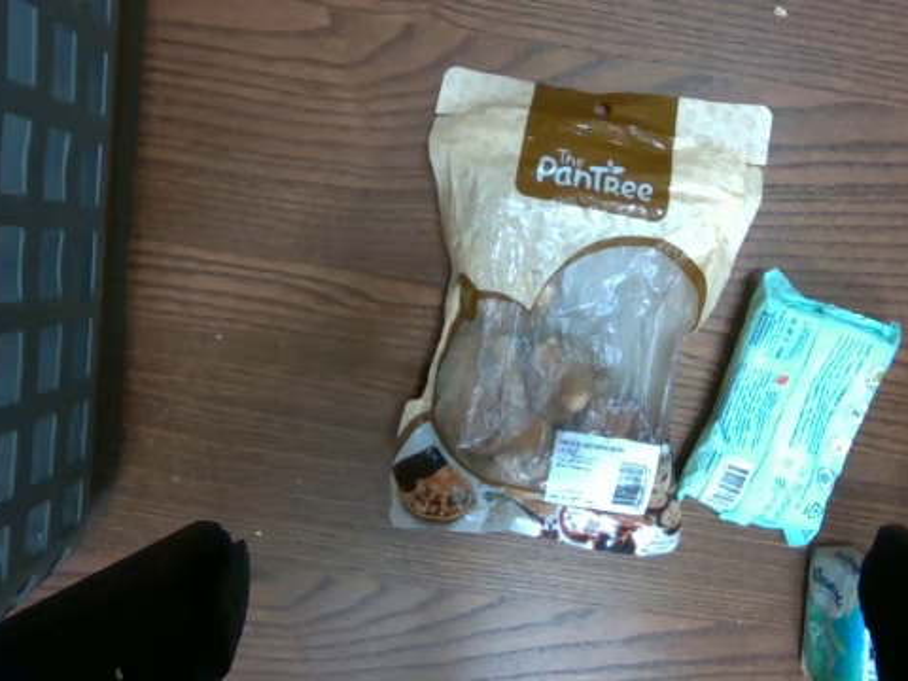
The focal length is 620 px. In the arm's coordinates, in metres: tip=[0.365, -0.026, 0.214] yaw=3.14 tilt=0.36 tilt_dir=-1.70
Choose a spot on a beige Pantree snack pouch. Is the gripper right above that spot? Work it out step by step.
Beige Pantree snack pouch: pixel (600, 186)
Where the gripper would land: (512, 371)
Gap right in the picture ≈ 0.039 m
Gap up in the picture ≈ 0.085 m
Picture right, in the arm's axes = (cos(yaw), sin(yaw)) = (cos(3.14), sin(3.14)) = (-1.000, 0.002)
Picture up, in the arm's axes = (-sin(yaw), cos(yaw)) = (-0.002, -1.000)
Move = gap right · picture right + gap up · picture up = 0.039 · (-1.000, 0.002) + 0.085 · (-0.002, -1.000) = (-0.039, -0.085) m
New position = tip + move = (0.365, -0.026) + (-0.039, -0.085) = (0.326, -0.111) m
Distance to move = √((-0.039)² + (-0.085)²) = 0.094 m
Lined up (within 0.02 m)? 0.094 ≥ 0.02, so no
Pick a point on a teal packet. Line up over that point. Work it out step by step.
Teal packet: pixel (816, 350)
Where the gripper would land: (512, 371)
Gap right in the picture ≈ 0.144 m
Gap up in the picture ≈ 0.010 m
Picture right, in the arm's axes = (cos(yaw), sin(yaw)) = (cos(3.14), sin(3.14)) = (-1.000, 0.002)
Picture up, in the arm's axes = (-sin(yaw), cos(yaw)) = (-0.002, -1.000)
Move = gap right · picture right + gap up · picture up = 0.144 · (-1.000, 0.002) + 0.010 · (-0.002, -1.000) = (-0.144, -0.010) m
New position = tip + move = (0.365, -0.026) + (-0.144, -0.010) = (0.221, -0.036) m
Distance to move = √((-0.144)² + (-0.010)²) = 0.144 m
Lined up before moving (within 0.02 m)? 0.144 ≥ 0.02, so no
